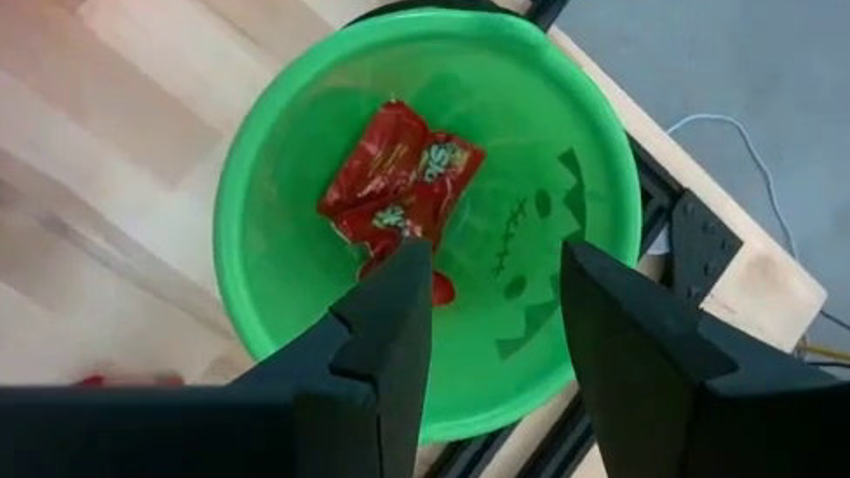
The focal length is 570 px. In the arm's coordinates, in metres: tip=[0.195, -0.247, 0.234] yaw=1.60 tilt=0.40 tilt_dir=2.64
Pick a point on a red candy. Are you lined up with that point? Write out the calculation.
Red candy: at (399, 187)
Going straight down, the gripper lands at: (395, 200)
Error right in the image ≈ 0.003 m
Error up in the image ≈ 0.007 m
Image right, in the arm's axes = (cos(yaw), sin(yaw)) = (cos(1.60), sin(1.60)) = (-0.029, 1.000)
Image up, in the arm's axes = (-sin(yaw), cos(yaw)) = (-1.000, -0.029)
Move = error right * image right + error up * image up = 0.003 * (-0.029, 1.000) + 0.007 * (-1.000, -0.029) = (-0.007, 0.003) m
New position = tip + move = (0.195, -0.247) + (-0.007, 0.003) = (0.188, -0.244) m
Length of the move = sqrt((-0.007)^2 + 0.003^2) = 0.008 m
Lined up (within 0.02 m)? 0.008 < 0.02, so yes
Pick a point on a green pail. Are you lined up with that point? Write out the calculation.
Green pail: at (495, 126)
Going straight down, the gripper lands at: (395, 200)
Error right in the image ≈ 0.051 m
Error up in the image ≈ 0.041 m
Image right, in the arm's axes = (cos(yaw), sin(yaw)) = (cos(1.60), sin(1.60)) = (-0.029, 1.000)
Image up, in the arm's axes = (-sin(yaw), cos(yaw)) = (-1.000, -0.029)
Move = error right * image right + error up * image up = 0.051 * (-0.029, 1.000) + 0.041 * (-1.000, -0.029) = (-0.042, 0.050) m
New position = tip + move = (0.195, -0.247) + (-0.042, 0.050) = (0.153, -0.197) m
Length of the move = sqrt((-0.042)^2 + 0.050^2) = 0.065 m
Lined up (within 0.02 m)? 0.065 >= 0.02, so no
